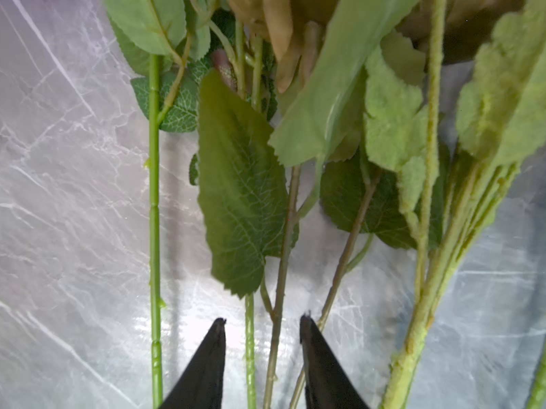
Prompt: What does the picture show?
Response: Several leafy green and brown plant stems, which look artificial, lie on a grey marbled surface, with two black gripper fingers at the bottom.

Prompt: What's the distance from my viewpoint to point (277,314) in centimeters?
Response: 11.5 cm.

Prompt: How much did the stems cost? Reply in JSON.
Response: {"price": null, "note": "can't tell from the photo"}

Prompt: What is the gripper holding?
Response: Nothing, it appears open

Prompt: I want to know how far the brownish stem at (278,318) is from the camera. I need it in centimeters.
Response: 11.5 cm.

